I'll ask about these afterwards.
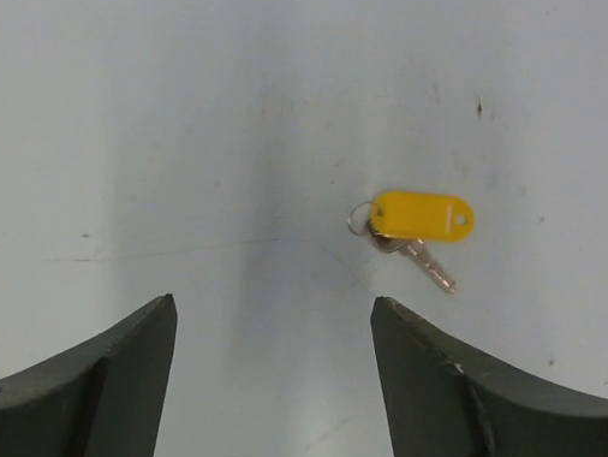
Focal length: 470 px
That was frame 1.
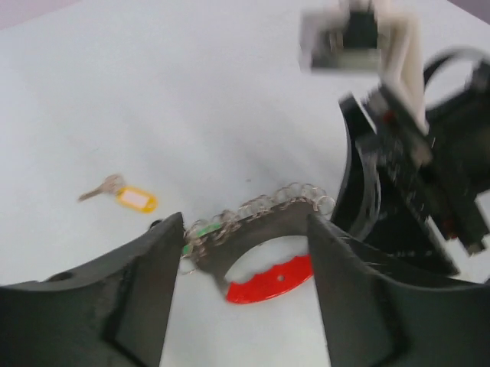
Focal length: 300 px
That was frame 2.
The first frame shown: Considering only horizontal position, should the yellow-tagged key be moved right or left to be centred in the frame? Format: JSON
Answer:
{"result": "left"}
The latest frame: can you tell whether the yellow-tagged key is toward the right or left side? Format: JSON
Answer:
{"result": "left"}
